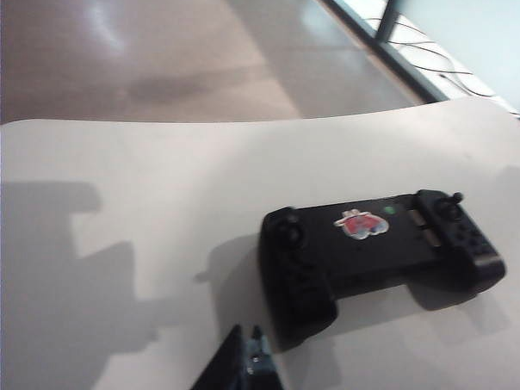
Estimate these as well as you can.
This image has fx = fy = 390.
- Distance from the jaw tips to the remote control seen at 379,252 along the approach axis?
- 218mm
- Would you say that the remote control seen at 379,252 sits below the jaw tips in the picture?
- no
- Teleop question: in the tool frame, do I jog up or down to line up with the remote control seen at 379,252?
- down
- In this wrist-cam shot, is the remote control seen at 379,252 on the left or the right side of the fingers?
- right
